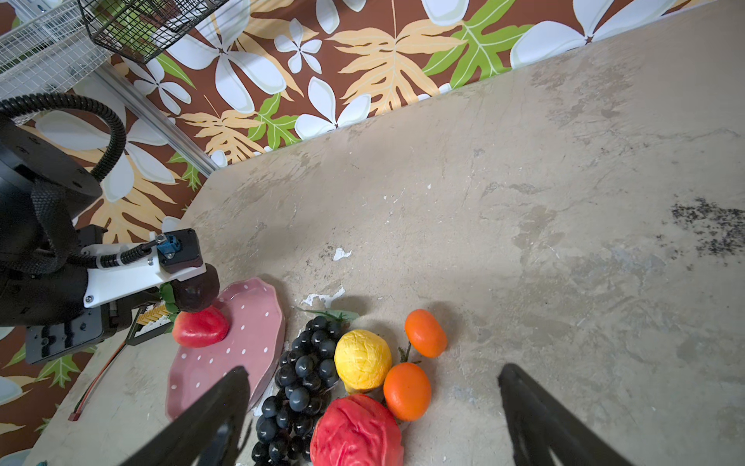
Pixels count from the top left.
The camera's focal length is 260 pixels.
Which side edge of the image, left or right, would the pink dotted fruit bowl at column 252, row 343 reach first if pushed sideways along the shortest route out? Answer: left
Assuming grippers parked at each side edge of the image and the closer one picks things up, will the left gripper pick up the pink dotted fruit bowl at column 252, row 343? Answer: yes
